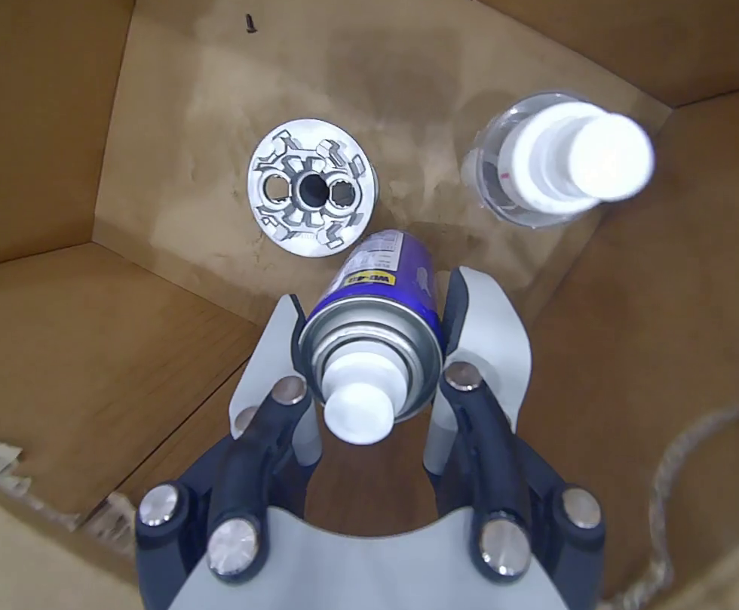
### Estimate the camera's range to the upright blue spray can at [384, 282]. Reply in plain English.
Roughly 10.9 centimetres from the viewpoint.

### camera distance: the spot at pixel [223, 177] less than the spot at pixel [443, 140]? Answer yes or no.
No.

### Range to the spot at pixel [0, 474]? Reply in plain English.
About 12.3 centimetres from the camera.

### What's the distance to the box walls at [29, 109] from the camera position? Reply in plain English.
About 17.3 centimetres.

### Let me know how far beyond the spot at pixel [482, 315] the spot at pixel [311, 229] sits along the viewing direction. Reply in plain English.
The gap is 7.4 centimetres.

